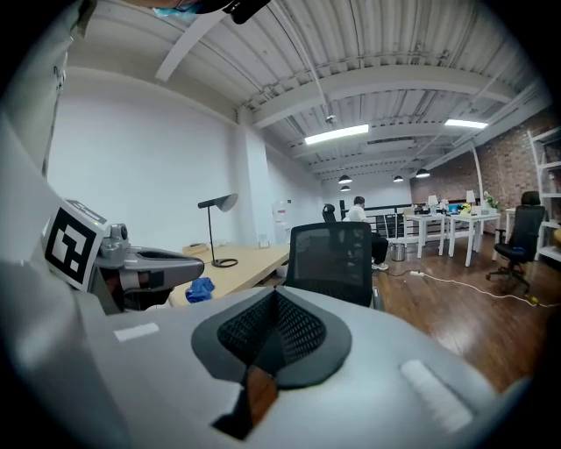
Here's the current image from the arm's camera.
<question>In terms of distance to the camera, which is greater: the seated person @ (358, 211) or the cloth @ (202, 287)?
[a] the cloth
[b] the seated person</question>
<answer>[b] the seated person</answer>
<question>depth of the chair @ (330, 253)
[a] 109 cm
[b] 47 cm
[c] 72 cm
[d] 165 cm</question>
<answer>[c] 72 cm</answer>
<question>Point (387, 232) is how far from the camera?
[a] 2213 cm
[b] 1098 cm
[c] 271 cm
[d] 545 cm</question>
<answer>[c] 271 cm</answer>
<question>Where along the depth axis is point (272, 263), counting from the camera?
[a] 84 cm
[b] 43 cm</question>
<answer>[a] 84 cm</answer>
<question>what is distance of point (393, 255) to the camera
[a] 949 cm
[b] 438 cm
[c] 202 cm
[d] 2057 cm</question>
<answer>[c] 202 cm</answer>
